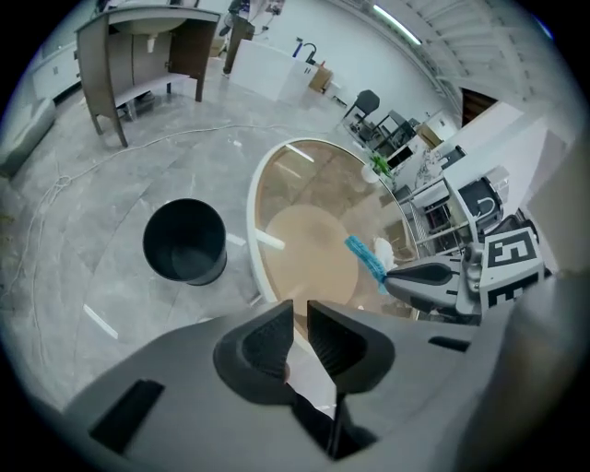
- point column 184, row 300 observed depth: 40 centimeters
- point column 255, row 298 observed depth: 52 centimeters
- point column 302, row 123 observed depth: 129 centimeters
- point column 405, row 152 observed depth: 144 centimeters
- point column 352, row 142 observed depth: 183 centimeters
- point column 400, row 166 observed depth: 143 centimeters
